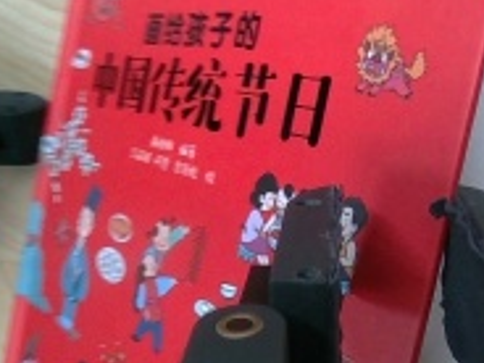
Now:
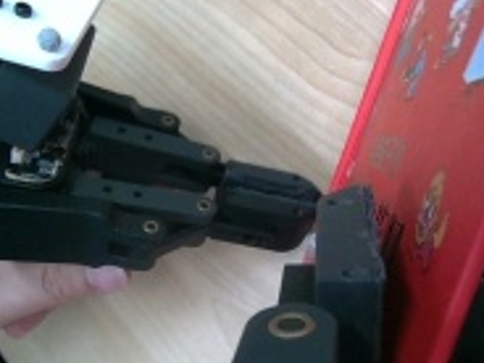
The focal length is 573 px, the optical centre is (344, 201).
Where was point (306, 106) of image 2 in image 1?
[47, 31]
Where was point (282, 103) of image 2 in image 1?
[29, 36]
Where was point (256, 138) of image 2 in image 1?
[13, 80]
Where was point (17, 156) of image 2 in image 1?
out of view
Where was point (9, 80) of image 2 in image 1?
out of view
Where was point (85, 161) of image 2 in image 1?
out of view
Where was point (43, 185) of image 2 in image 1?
out of view
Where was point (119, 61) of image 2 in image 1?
out of view
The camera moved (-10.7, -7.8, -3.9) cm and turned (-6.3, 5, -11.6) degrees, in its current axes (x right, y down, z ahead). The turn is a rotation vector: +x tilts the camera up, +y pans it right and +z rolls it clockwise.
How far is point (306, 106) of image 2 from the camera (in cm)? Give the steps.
In image 1: (47, 31)
Lens distortion: small
Corrected for the turn = (47, 31) rotated by (6.3, -5, 11.6) degrees = (16, -119)
Parallax in x = 16 − 306 = -290 px
Pixels from centre = 16 − 344 = -328 px
Depth = (focal length × move right − pixels from centre × move ahead) ÷ parallax = (573 × (-10.7) − (-328) × (-3.9)) ÷ (-290) = (-6131.1 − 1279.2) ÷ (-290) = -7410.3 ÷ (-290) = 25.6 cm
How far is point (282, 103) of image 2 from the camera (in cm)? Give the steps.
In image 1: (29, 36)
Lens distortion: small
Corrected for the turn = (29, 36) rotated by (6.3, -5, 11.6) degrees = (-5, -118)
Parallax in x = -5 − 282 = -287 px
Pixels from centre = -5 − 344 = -349 px
Depth = (focal length × move right − pixels from centre × move ahead) ÷ parallax = (573 × (-10.7) − (-349) × (-3.9)) ÷ (-287) = (-6131.1 − 1361.1) ÷ (-287) = -7492.2 ÷ (-287) = 26.1 cm
